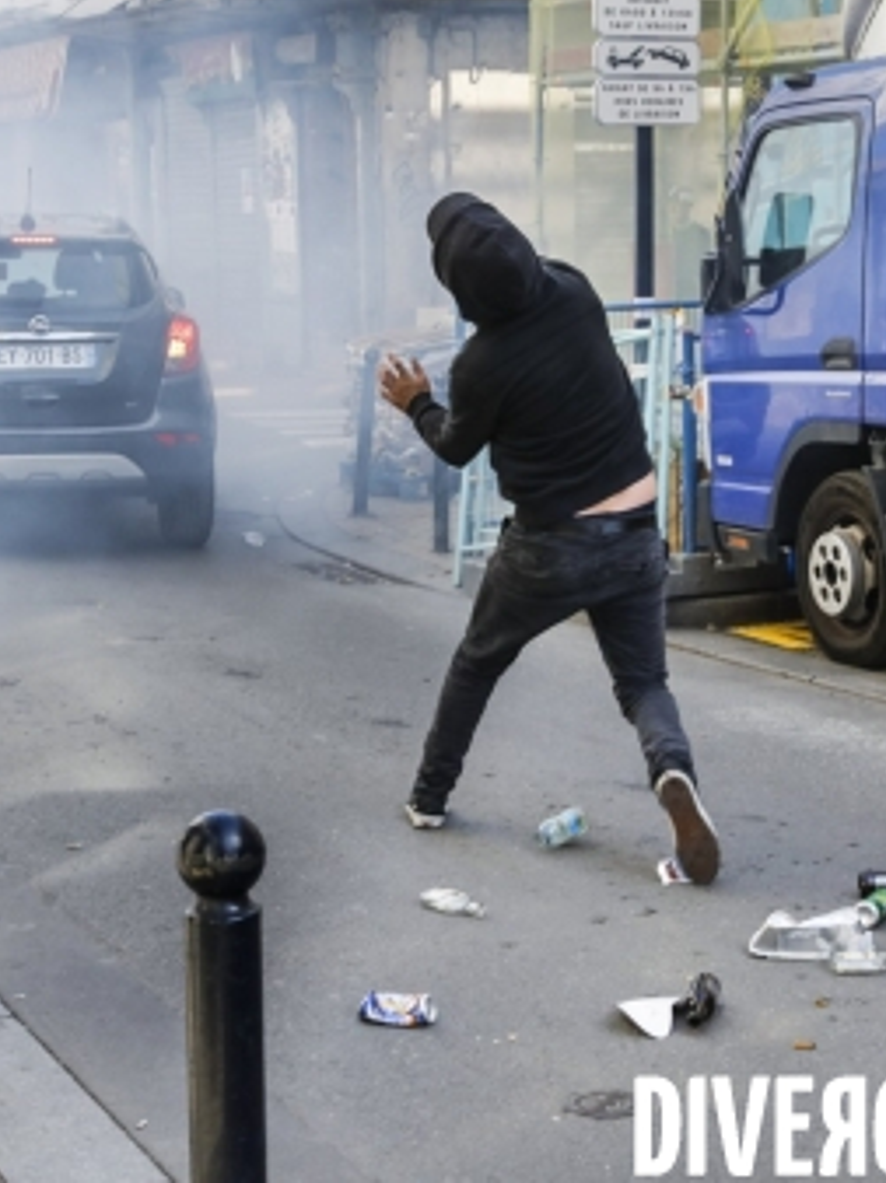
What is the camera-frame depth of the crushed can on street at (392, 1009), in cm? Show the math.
Edges: (357, 1008), (437, 1012)
True span parallel to the image plane ≈ 16.8 cm
Span in the image = sqrt((437 - 357)^2 + (1012 - 1008)^2) = 80 px
Focal length ≈ 2570 px
Depth = focal length * true span / span in the image = 2570 * 16.8 / 80 = 539.7 cm
